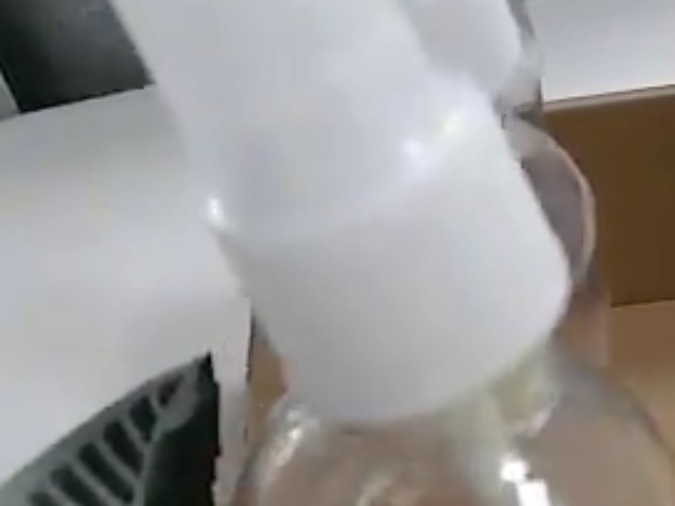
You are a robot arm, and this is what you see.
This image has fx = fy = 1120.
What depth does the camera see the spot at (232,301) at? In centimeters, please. 30.4 cm
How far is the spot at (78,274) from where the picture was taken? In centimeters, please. 32.4 cm
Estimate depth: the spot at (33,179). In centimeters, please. 36.8 cm
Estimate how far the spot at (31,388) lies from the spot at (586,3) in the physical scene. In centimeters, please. 23.6 cm
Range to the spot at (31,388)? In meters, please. 0.289 m
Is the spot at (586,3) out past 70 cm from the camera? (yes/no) No
